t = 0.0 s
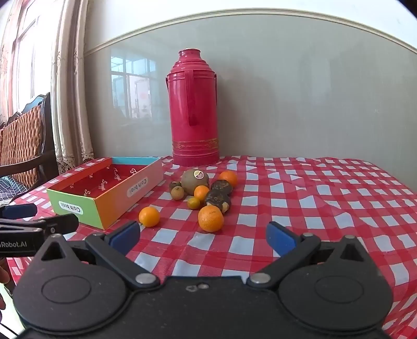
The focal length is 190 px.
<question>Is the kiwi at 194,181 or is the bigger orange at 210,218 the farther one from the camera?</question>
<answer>kiwi</answer>
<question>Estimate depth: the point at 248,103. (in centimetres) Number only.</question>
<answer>61.1</answer>
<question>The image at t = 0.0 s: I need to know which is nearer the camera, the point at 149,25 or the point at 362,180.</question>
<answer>point at 362,180</answer>
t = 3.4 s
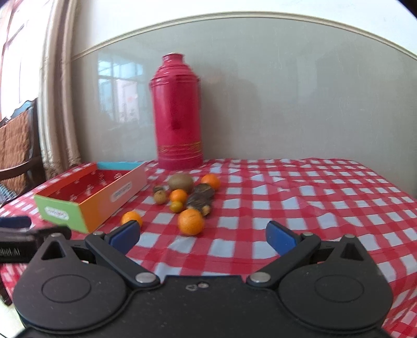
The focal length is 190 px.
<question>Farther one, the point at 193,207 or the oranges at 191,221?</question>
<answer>point at 193,207</answer>
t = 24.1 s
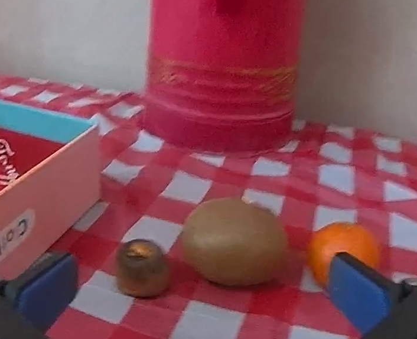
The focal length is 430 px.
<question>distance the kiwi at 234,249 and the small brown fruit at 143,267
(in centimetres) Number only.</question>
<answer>4.7</answer>
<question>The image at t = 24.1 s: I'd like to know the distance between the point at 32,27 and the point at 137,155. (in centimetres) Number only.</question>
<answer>33.1</answer>
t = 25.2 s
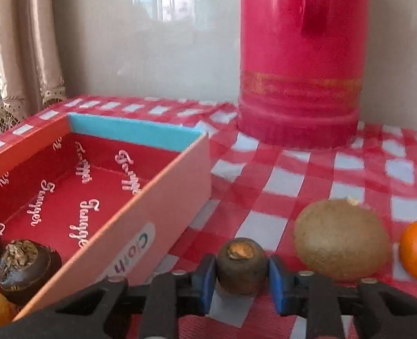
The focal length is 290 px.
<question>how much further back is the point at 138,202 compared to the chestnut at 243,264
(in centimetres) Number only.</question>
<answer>2.3</answer>
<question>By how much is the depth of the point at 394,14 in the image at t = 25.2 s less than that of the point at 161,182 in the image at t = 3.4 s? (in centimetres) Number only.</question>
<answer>18.8</answer>
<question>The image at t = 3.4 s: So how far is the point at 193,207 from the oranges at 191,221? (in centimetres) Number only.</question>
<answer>5.3</answer>
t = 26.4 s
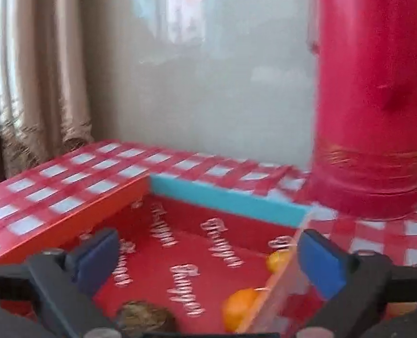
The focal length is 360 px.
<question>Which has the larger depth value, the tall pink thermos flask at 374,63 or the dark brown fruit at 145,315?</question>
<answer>tall pink thermos flask</answer>
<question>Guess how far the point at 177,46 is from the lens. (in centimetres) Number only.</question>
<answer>59.0</answer>
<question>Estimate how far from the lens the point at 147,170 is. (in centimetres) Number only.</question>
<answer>52.3</answer>
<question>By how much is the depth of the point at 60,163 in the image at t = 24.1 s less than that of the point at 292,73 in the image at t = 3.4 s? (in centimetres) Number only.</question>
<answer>30.3</answer>
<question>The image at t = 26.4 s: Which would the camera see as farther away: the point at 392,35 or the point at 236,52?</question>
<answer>point at 236,52</answer>
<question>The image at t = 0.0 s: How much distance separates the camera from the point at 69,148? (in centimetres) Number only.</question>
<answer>71.8</answer>
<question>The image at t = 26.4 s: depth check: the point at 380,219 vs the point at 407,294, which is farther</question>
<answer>point at 380,219</answer>
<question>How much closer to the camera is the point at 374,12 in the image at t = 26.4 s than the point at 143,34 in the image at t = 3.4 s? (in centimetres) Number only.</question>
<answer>29.8</answer>
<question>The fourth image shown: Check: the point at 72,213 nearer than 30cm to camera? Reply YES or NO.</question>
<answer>YES</answer>
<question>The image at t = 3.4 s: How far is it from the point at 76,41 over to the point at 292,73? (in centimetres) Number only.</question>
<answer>101.6</answer>
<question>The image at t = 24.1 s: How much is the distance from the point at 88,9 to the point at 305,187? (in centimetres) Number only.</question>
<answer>37.1</answer>
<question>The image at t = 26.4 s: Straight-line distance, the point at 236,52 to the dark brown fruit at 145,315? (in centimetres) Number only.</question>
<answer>43.9</answer>
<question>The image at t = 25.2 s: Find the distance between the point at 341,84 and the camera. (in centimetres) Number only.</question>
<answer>26.4</answer>
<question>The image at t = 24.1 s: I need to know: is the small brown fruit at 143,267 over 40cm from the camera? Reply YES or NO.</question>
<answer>NO</answer>
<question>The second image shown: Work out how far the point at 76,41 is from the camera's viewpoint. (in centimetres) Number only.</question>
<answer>64.3</answer>
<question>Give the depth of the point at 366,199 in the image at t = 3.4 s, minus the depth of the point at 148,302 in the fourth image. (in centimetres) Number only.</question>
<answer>22.9</answer>
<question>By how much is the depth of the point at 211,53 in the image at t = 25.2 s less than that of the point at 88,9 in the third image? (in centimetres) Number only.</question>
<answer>7.7</answer>
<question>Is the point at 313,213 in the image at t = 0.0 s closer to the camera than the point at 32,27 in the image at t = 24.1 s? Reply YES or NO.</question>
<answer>YES</answer>
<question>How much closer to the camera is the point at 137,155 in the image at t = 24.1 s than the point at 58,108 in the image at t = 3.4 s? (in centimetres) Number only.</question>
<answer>29.6</answer>
